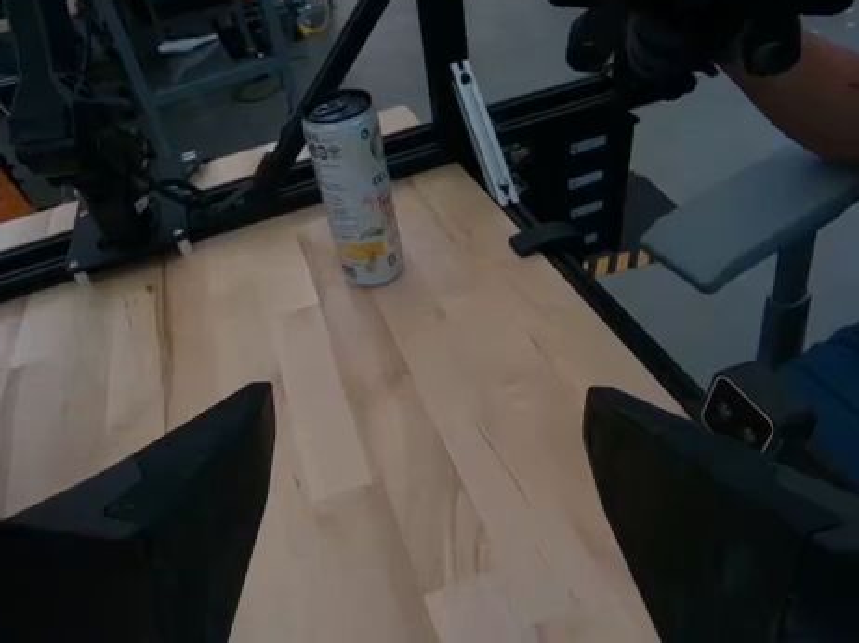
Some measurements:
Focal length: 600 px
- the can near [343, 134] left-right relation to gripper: Left.
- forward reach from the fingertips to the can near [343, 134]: 356 millimetres.
